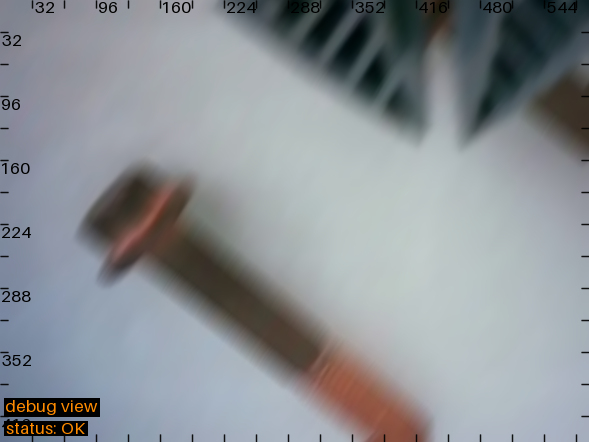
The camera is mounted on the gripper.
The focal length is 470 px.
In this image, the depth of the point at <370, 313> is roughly 17 cm.
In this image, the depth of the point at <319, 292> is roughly 17 cm.
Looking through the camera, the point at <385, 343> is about 17 cm away.
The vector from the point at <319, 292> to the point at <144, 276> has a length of 7 cm.
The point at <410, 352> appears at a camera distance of 17 cm.
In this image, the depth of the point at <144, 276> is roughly 17 cm.
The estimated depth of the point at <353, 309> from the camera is 17 cm.
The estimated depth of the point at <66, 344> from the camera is 16 cm.
